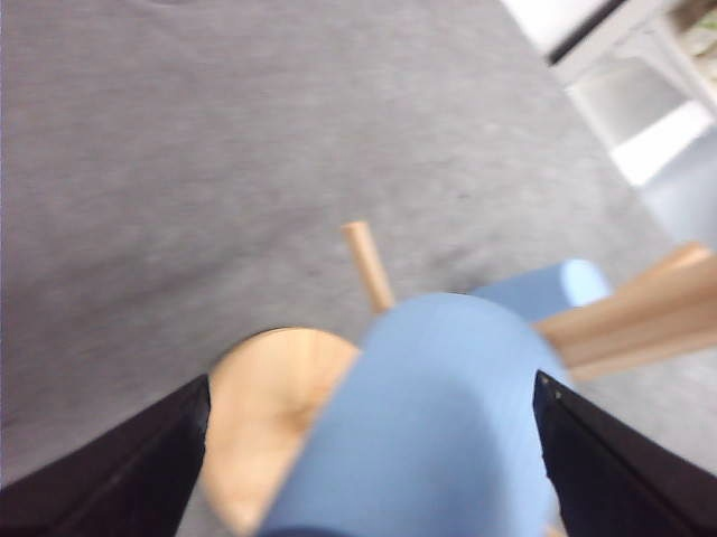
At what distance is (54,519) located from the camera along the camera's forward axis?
0.233 feet

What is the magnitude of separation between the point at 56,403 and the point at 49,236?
0.107 metres

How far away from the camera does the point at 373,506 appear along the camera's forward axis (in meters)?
0.104

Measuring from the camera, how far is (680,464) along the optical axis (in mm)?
85

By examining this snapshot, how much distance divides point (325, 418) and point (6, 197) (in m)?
0.302

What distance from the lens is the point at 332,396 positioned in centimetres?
14.7

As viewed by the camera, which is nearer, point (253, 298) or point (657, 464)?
point (657, 464)

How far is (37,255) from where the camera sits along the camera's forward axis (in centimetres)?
32.0

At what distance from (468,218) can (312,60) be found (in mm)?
232

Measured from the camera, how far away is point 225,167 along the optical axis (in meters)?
0.417

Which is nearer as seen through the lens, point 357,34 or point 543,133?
point 357,34

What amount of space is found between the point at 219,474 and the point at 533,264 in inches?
16.01

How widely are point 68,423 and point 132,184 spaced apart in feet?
0.553

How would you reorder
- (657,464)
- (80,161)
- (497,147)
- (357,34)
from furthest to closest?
(497,147) → (357,34) → (80,161) → (657,464)

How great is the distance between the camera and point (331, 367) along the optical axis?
0.382 meters

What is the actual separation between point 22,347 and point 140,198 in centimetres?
12.5

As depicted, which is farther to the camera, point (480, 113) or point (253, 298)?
point (480, 113)

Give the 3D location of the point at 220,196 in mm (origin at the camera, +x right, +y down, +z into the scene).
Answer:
(-121, -57, 403)

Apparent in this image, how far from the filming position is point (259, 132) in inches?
17.66

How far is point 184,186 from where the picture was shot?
391mm

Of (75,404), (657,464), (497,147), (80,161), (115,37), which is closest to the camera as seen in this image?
(657,464)

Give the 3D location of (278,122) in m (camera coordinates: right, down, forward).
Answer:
(-0.086, -0.133, 0.465)

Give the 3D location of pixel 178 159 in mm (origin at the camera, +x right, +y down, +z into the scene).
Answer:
(-151, -84, 398)
